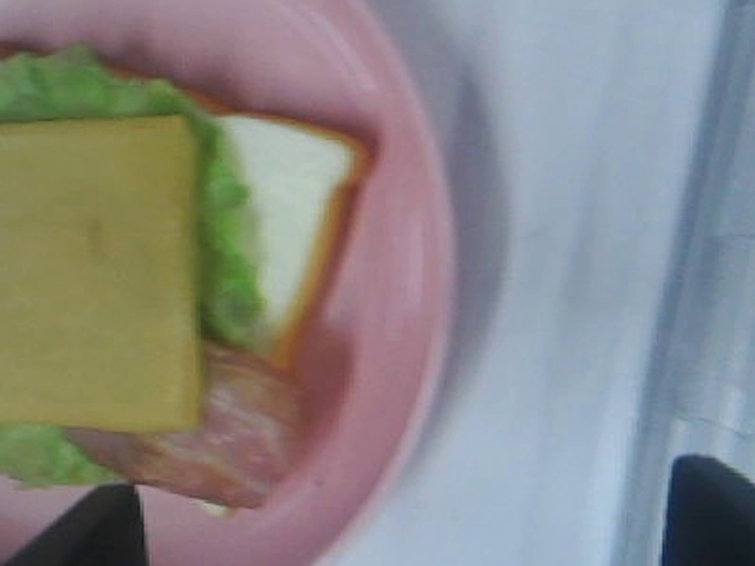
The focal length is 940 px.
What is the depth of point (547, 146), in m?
0.245
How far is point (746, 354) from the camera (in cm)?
24.2
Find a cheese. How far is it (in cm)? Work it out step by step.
Pixel: (38, 243)
Edge pixels: (33, 123), (43, 422)
Apparent size = √((43 − 33)² + (422 − 123)²) = 299 px
Real size ≈ 7.8 cm
Depth = focal length × real size / apparent size = 940 × 7.8 / 299 = 24.5 cm
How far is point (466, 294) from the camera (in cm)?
25.5
